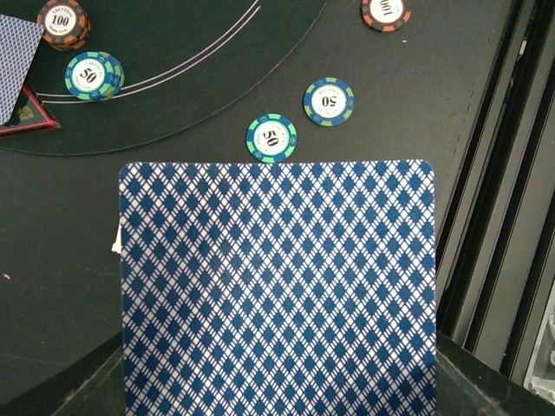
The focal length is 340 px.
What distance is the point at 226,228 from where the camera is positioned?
0.210 ft

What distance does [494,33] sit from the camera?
272mm

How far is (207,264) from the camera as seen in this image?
63mm

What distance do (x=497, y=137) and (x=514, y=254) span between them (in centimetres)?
9.4

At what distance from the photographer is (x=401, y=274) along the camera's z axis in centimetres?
6.5

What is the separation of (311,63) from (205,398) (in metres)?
0.267

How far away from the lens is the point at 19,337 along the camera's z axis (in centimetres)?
27.0

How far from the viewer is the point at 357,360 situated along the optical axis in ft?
0.207

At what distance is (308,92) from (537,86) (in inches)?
7.11

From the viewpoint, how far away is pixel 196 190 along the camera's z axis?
6.5 centimetres

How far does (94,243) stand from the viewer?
273mm

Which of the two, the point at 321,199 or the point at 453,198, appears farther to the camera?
the point at 453,198

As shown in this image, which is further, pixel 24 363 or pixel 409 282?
pixel 24 363

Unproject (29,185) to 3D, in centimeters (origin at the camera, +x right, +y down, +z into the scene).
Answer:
(-20.7, -2.1, 28.0)

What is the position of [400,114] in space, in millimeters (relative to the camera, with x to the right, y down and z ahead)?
(97, -76, 269)

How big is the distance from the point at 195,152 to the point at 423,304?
0.239 metres

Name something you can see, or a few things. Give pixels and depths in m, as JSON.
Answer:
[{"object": "red triangle marker", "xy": [26, 113], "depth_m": 0.277}]
